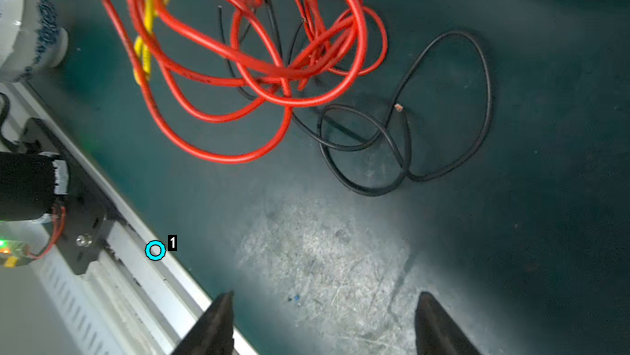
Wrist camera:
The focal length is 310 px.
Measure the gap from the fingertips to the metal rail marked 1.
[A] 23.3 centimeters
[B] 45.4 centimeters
A
